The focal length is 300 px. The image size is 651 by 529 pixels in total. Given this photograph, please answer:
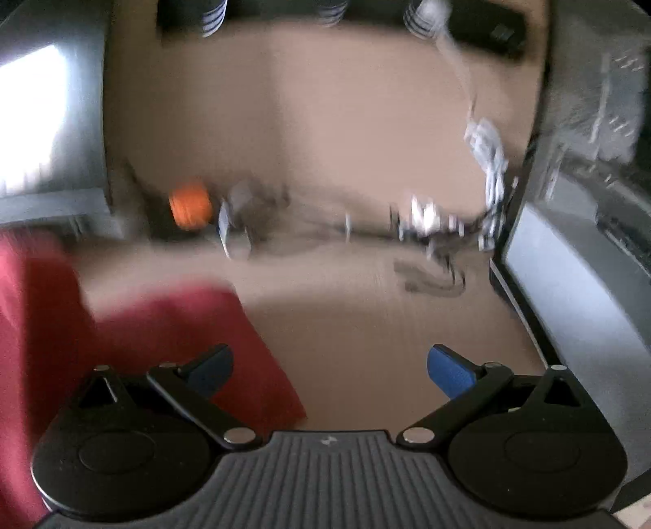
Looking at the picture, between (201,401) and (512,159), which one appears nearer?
(201,401)

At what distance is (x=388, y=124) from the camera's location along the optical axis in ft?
1.16

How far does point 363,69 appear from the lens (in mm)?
313

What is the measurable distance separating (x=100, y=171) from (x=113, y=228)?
5.46 inches

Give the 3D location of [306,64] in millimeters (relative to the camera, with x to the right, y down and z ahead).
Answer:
(-30, -261, 313)

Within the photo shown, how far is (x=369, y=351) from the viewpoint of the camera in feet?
0.92

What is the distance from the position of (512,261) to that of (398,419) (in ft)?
0.81

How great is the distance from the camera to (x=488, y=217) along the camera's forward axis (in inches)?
15.17

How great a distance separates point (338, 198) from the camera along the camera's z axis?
16.48 inches

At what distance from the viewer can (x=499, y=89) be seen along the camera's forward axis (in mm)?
301

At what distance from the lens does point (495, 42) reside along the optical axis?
252 mm

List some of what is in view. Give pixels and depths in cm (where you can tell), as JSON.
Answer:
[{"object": "garment", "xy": [134, 338]}, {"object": "case", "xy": [570, 293], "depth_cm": 22.5}]

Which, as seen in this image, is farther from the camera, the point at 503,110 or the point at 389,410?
the point at 503,110

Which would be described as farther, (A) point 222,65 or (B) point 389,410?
(A) point 222,65

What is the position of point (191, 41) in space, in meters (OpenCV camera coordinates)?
(-0.188, -0.313, 0.287)

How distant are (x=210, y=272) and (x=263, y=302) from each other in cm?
9.2

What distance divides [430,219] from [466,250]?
0.238 ft

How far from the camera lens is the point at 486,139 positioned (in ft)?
1.06
